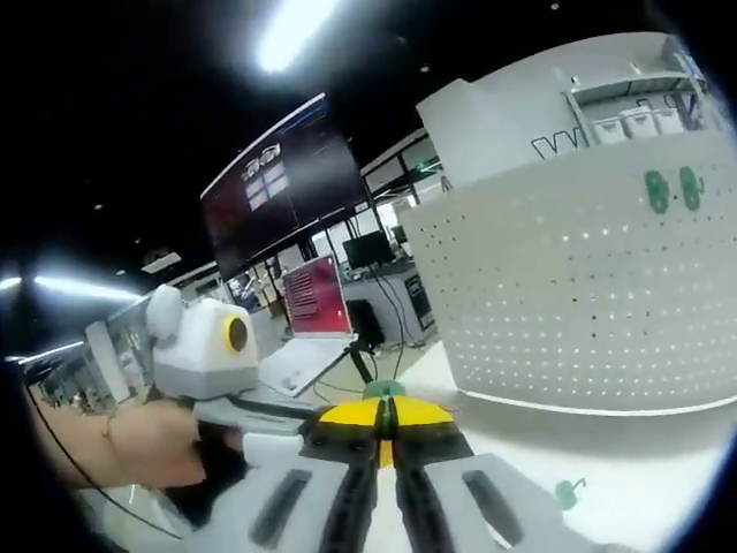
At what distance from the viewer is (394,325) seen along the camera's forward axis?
2714 millimetres

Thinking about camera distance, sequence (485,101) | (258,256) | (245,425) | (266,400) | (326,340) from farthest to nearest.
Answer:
(485,101), (326,340), (258,256), (266,400), (245,425)

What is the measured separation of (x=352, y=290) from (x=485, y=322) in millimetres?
2644

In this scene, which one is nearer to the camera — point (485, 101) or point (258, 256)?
point (258, 256)

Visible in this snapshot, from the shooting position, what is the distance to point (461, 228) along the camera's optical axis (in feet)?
1.04

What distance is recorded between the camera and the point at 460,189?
11.66 inches

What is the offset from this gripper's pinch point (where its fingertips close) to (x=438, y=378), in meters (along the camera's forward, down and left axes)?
(0.408, 0.168, -0.118)

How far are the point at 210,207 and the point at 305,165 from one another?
17.35 inches

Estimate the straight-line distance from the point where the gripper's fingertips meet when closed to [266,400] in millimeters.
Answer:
105

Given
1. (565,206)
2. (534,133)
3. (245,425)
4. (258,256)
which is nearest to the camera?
(245,425)

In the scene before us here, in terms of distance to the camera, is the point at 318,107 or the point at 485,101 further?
the point at 485,101

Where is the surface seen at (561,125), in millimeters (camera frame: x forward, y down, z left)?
(1578, -1612, -1813)

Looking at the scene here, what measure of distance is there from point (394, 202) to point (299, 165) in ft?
13.76

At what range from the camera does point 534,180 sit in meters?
0.22

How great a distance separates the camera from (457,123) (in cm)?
231.1

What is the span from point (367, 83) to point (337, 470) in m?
2.85

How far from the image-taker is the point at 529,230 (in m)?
0.25

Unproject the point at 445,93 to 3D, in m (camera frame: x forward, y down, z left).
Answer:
(2.209, -2.273, -0.743)

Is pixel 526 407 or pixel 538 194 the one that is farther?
pixel 526 407

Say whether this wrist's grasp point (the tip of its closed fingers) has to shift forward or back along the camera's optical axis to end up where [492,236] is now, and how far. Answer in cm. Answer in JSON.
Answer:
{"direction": "forward", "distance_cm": 16.1}

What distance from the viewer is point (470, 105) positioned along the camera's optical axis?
2115 mm

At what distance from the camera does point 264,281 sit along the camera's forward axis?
4503 millimetres

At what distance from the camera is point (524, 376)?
32.1 centimetres

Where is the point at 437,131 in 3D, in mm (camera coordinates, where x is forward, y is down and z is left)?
(2518, -1848, -658)

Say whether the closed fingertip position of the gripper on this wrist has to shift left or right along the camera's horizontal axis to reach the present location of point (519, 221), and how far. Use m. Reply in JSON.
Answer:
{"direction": "right", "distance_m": 0.152}

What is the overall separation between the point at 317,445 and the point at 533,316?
0.31m

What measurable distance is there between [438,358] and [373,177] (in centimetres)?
457.6
